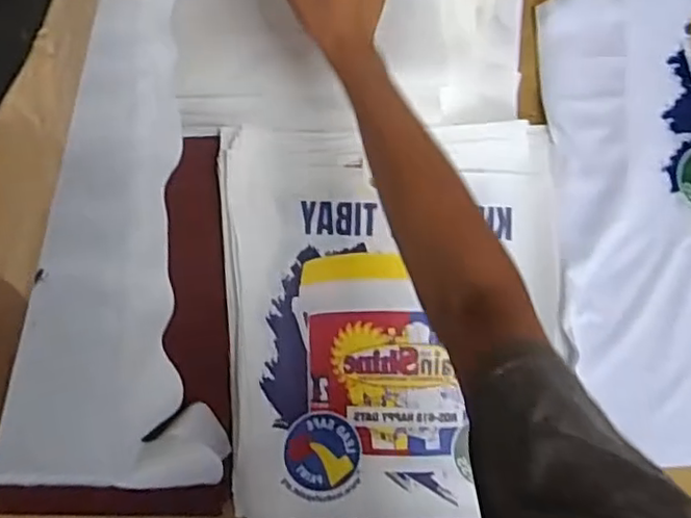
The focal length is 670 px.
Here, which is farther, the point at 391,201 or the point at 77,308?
the point at 391,201

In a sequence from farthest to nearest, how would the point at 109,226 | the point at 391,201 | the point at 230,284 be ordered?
the point at 230,284 → the point at 391,201 → the point at 109,226

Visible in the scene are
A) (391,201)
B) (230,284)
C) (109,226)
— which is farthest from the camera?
(230,284)

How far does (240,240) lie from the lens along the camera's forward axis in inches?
25.79

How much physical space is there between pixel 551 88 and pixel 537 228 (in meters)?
0.153

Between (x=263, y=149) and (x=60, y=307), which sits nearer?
(x=60, y=307)

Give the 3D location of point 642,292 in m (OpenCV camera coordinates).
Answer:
(0.309, 0.035, 0.687)

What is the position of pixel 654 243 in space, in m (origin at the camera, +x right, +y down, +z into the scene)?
(0.323, -0.016, 0.689)

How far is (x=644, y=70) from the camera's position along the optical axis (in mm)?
697

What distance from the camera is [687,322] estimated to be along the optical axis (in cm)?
71.3

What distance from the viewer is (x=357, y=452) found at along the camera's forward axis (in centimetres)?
66.7

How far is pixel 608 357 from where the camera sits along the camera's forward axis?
67.7 centimetres

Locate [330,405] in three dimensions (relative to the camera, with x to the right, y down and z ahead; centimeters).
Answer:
(-1.5, 14.6, 66.9)

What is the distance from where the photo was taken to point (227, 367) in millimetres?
660

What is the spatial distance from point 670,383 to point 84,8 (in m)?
0.671

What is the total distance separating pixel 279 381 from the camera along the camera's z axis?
26.12 inches

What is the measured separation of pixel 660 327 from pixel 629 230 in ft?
0.359

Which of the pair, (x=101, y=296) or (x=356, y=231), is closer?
(x=101, y=296)

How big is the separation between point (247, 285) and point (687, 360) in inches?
18.97

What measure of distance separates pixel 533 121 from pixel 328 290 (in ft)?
0.914

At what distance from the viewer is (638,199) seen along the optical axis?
689mm

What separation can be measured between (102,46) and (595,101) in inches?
19.74

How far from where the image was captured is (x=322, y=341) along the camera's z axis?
0.672 meters
